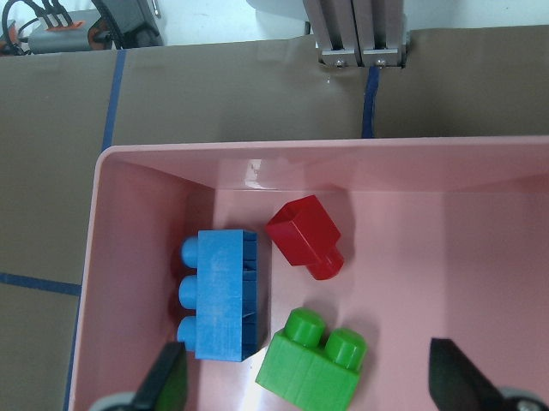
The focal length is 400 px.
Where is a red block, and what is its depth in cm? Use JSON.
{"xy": [302, 229], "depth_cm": 28.4}
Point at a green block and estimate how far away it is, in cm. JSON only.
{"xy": [313, 376], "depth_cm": 26.5}
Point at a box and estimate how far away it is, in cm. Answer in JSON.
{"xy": [441, 218], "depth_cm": 29.1}
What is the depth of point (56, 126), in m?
0.408
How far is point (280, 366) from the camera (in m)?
0.272
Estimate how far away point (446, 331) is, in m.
0.280
